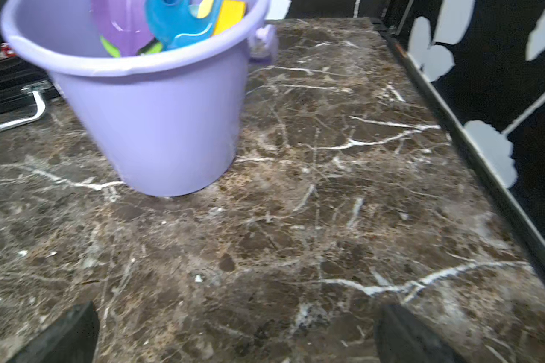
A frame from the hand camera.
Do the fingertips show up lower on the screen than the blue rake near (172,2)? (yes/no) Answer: yes
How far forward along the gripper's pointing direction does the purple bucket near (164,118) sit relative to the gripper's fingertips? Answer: about 14.5 centimeters
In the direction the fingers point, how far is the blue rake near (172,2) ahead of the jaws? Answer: about 27.6 centimeters
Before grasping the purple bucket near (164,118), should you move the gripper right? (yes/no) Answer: no
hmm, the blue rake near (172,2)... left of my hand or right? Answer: left
